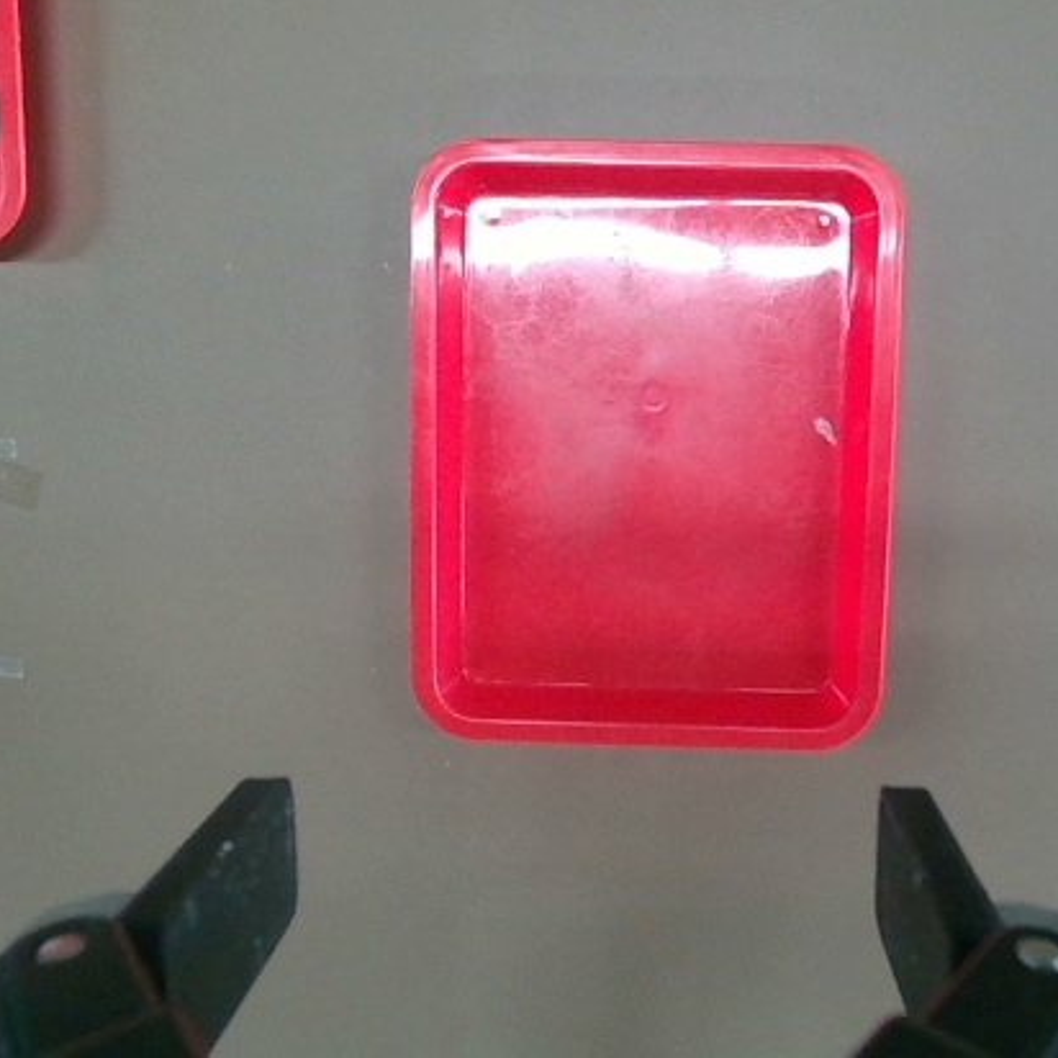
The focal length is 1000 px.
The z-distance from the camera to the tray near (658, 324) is 56.7 centimeters.
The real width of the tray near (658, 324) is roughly 26.4 centimeters.
